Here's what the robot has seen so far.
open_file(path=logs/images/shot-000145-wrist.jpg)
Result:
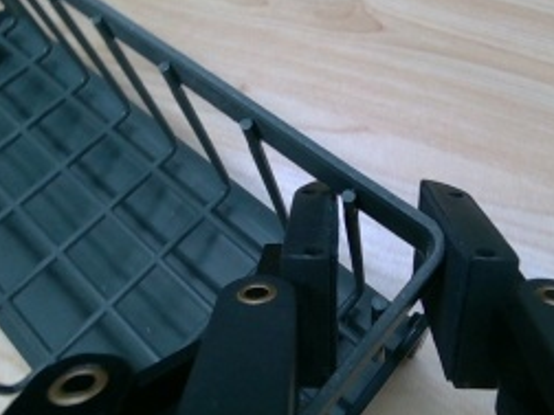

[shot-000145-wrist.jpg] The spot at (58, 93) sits 10.0 in from the camera.
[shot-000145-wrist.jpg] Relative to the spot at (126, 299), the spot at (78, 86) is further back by 2.0 in.
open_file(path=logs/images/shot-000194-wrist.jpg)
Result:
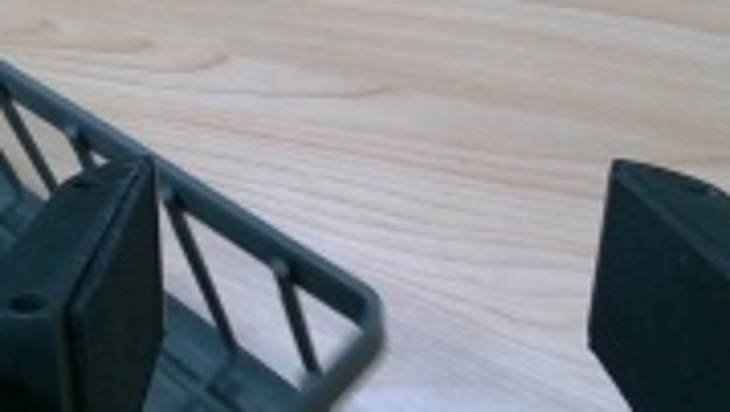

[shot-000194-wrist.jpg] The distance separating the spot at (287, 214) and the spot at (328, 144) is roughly 1.2 in.
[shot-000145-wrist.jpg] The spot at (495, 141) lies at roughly 7.7 in from the camera.
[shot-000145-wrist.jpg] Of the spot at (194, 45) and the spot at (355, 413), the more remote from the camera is the spot at (194, 45).
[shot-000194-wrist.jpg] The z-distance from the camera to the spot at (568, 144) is 10.9 in.
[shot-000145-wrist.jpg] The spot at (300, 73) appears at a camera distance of 9.2 in.
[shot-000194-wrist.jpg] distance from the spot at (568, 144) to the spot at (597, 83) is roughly 1.1 in
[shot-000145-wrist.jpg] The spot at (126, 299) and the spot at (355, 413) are 4.1 in apart.
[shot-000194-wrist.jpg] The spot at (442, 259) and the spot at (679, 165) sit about 3.0 in from each other.
